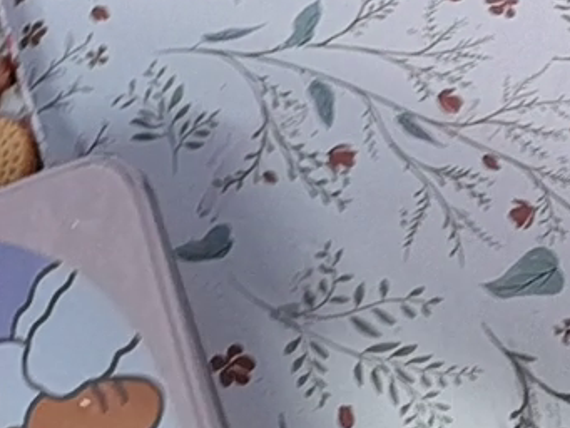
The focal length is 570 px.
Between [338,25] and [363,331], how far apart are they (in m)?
0.134

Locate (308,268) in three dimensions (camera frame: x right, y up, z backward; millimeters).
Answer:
(9, -21, -221)

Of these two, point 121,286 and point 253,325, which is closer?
point 121,286

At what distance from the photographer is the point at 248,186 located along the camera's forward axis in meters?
0.232

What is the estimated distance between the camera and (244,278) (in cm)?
22.3

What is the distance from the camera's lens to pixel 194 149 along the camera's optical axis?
240 millimetres

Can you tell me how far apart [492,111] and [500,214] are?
0.045 meters

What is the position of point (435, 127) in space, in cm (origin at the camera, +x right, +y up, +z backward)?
(6.3, 3.5, -23.1)

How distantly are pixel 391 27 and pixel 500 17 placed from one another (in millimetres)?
52

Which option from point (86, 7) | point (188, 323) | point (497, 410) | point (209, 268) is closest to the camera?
point (188, 323)

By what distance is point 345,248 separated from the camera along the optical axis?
0.222 metres

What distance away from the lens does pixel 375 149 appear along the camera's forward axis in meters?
0.231

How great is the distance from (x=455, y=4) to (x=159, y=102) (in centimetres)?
14.4

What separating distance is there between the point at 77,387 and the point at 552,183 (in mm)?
194

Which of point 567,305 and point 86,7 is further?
point 86,7

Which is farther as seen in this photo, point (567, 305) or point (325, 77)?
point (325, 77)

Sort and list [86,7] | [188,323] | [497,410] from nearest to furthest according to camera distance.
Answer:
[188,323]
[497,410]
[86,7]

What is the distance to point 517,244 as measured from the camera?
214 mm

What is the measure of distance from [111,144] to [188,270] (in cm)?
6.9

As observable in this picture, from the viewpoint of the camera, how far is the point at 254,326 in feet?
0.713

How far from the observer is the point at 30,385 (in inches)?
6.30

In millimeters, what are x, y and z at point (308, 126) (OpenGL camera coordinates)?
(10, 36, -237)

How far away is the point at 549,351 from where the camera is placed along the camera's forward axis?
20.2 cm
